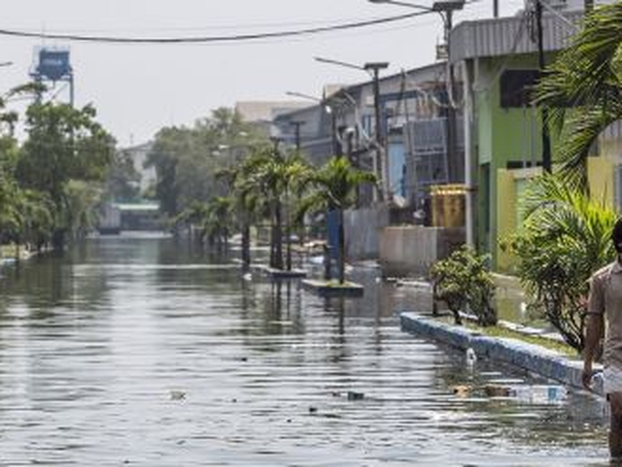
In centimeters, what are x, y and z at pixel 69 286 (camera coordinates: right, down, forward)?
(-735, 161, 7722)

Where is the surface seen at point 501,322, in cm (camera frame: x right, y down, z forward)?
(324, 151, 4323)

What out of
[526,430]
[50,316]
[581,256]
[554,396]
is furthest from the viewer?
[50,316]

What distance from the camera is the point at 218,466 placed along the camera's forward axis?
64.2 feet

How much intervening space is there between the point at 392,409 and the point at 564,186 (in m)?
6.02

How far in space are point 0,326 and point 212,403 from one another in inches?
848

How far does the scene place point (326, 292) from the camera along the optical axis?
68569 mm

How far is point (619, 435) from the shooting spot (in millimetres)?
19465

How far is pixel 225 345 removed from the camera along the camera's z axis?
40107 mm

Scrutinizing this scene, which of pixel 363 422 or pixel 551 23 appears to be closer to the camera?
pixel 363 422

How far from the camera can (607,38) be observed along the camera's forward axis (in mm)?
24449

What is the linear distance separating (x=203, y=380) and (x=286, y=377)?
4.25 ft

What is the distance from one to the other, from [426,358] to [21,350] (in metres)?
6.28

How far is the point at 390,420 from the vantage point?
2427 cm

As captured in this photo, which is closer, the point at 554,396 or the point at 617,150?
the point at 554,396

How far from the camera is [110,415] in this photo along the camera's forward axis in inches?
992

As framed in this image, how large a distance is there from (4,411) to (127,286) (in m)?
51.1

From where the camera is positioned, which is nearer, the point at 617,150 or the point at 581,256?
the point at 581,256

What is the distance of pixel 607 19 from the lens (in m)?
24.4

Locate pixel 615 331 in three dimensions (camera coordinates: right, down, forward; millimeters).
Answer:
(2279, 736, 19091)

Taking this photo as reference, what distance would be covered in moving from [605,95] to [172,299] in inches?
1495

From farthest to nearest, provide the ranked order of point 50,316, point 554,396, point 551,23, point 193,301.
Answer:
point 551,23
point 193,301
point 50,316
point 554,396

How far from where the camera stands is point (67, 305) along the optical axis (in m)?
59.5
